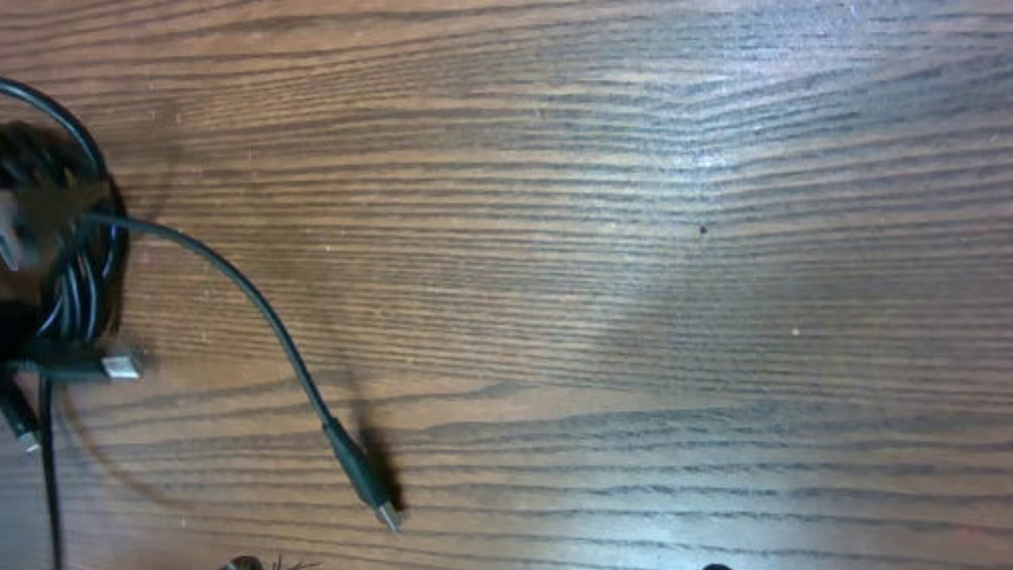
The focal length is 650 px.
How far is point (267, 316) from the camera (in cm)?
25.0
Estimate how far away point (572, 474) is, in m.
0.22
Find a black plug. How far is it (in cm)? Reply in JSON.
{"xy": [372, 488], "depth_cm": 24.9}
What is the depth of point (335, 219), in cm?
23.2
